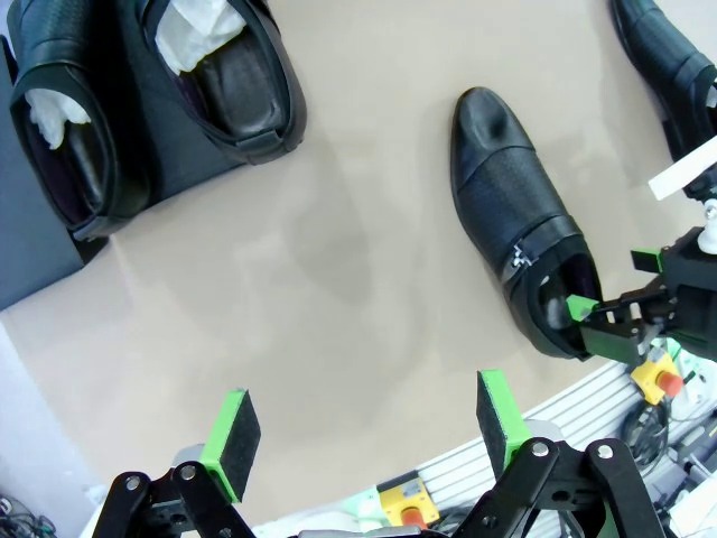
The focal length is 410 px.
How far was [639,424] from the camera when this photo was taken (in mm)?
614

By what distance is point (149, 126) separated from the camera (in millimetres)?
284

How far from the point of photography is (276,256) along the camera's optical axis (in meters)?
0.387

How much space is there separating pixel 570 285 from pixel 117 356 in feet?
1.569

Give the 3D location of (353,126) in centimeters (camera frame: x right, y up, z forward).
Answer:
(-0.8, 14.1, 36.8)

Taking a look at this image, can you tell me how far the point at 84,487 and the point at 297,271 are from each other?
1880 mm

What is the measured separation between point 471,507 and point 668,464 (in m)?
0.497

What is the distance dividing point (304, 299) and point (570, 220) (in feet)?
0.867

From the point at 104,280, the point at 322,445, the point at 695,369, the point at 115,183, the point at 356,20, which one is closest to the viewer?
the point at 115,183

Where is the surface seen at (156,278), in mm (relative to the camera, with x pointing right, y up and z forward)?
(-211, -3, 380)

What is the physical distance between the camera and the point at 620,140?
1.283 feet

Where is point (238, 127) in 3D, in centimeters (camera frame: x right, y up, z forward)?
(-8.1, 9.6, 24.4)

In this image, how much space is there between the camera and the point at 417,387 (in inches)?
16.91

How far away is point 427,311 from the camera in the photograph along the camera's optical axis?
41.2 cm

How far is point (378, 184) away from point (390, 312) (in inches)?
5.02

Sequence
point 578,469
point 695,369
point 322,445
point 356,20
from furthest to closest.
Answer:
1. point 695,369
2. point 322,445
3. point 356,20
4. point 578,469

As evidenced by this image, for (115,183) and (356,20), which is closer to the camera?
(115,183)

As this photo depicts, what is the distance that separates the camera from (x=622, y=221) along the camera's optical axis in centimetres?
41.1

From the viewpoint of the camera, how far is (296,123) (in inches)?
9.77

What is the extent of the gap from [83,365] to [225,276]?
0.220 m

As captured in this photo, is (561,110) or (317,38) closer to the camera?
(317,38)

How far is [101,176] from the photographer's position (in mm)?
254
